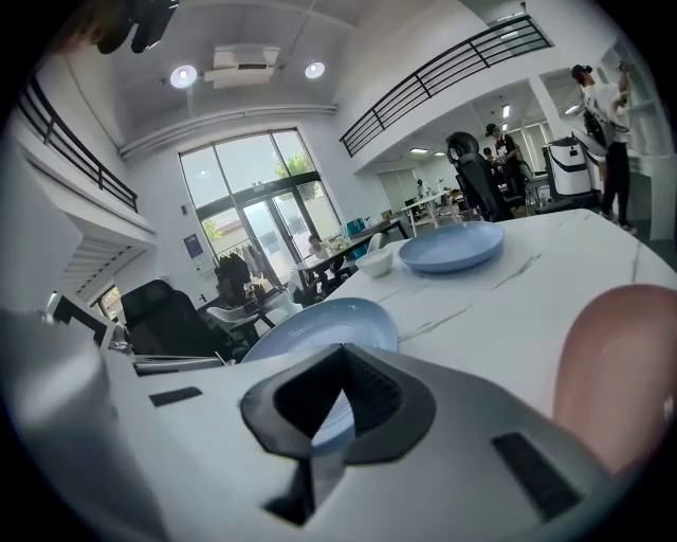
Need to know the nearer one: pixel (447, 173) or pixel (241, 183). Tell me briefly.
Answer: Pixel (241, 183), by the look of it.
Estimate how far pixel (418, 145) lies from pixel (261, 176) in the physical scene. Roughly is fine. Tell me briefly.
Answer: Just about 4.8 metres.
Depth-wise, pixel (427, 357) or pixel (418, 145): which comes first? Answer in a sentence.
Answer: It's pixel (427, 357).
